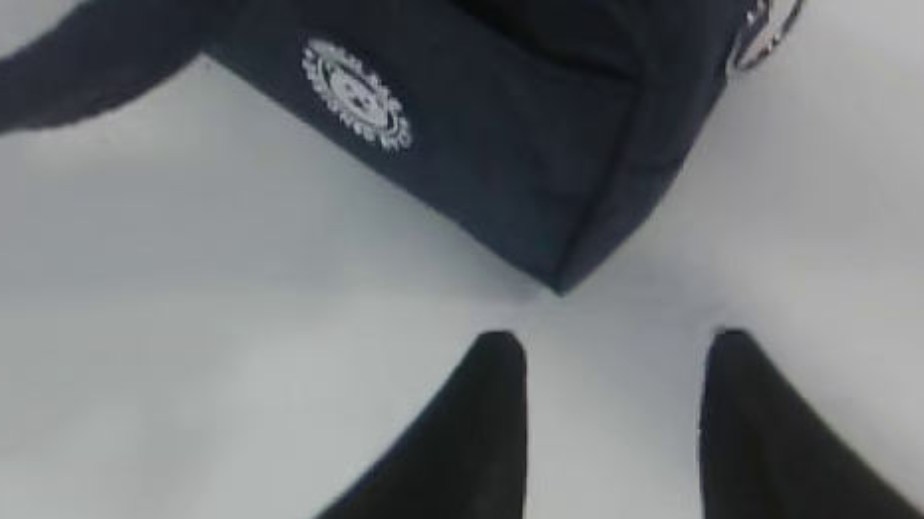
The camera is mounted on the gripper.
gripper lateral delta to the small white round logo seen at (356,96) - left: 6.5 centimetres
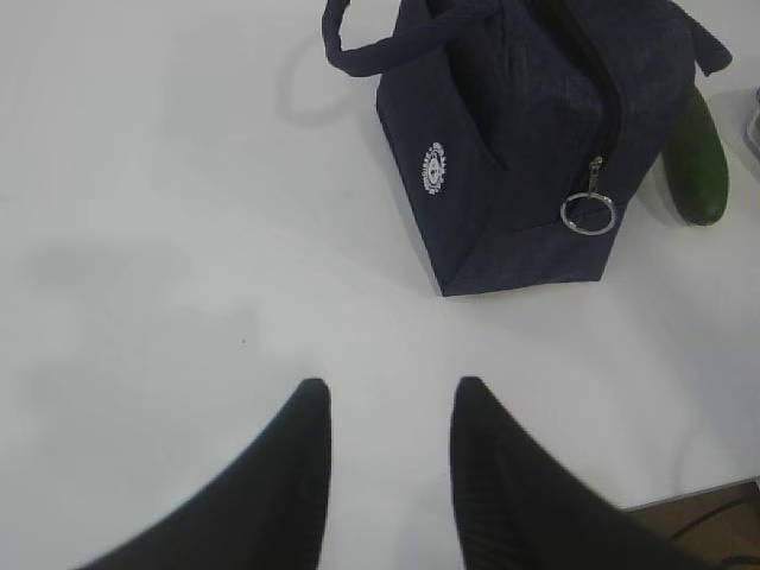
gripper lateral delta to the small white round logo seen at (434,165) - right: 3.1 centimetres
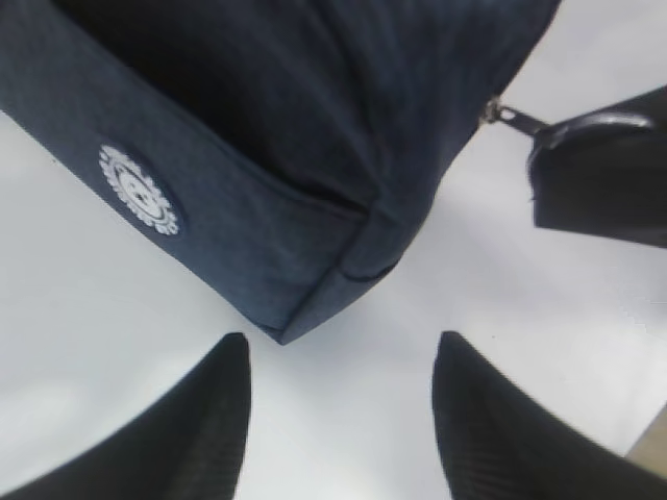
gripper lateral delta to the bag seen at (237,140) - left: 2.5 centimetres
